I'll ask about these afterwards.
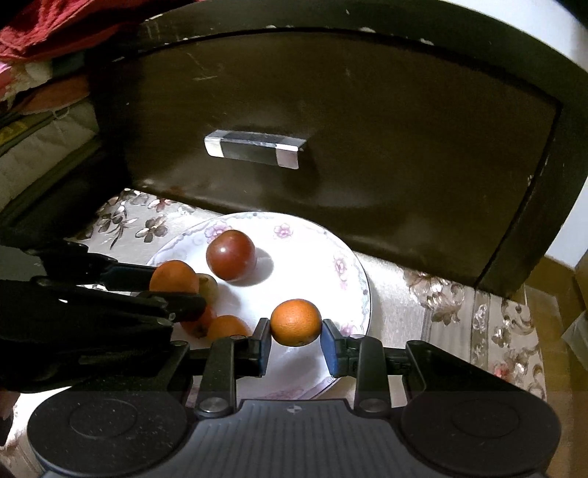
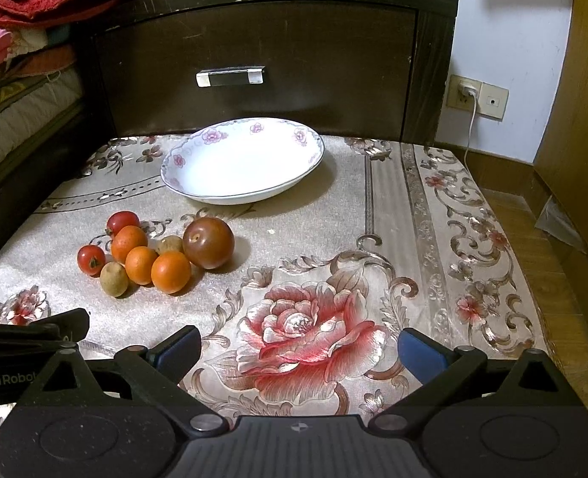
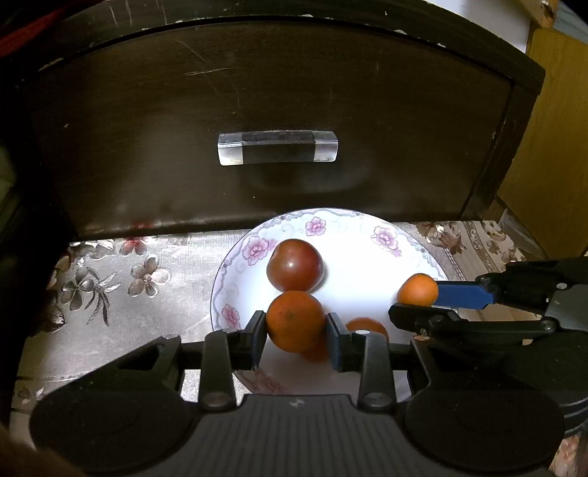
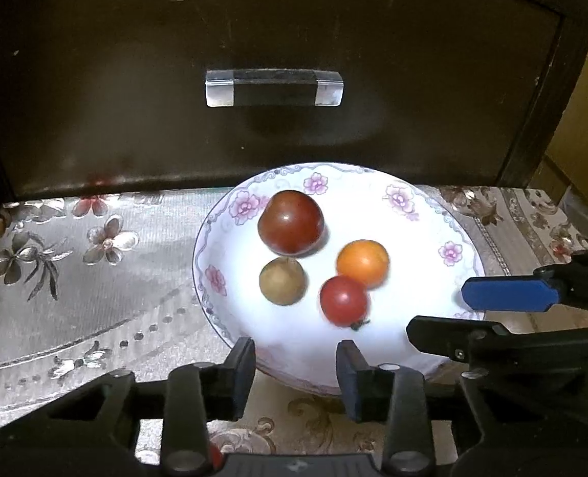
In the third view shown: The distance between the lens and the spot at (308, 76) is one hundred sixty-five millimetres.
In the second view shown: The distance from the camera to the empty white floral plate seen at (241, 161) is three hundred sixty-eight millimetres.
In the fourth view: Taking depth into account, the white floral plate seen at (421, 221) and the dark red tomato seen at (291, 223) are one hundred one millimetres apart.
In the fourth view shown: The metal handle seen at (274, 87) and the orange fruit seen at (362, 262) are one hundred twenty-three millimetres apart.
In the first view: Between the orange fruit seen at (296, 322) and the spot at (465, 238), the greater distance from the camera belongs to the spot at (465, 238).
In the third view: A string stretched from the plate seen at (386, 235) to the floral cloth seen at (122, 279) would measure two hundred forty-five millimetres.
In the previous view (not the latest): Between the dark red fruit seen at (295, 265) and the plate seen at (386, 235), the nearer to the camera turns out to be the dark red fruit.
